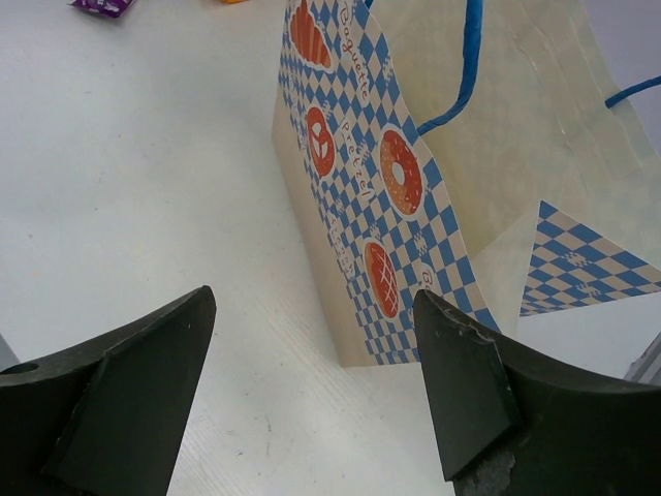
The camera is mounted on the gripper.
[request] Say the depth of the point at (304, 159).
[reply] 0.359 metres
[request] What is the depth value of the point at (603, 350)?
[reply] 0.475 metres
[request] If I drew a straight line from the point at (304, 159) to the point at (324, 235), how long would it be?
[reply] 0.069 metres
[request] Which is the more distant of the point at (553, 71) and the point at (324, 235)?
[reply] The point at (324, 235)
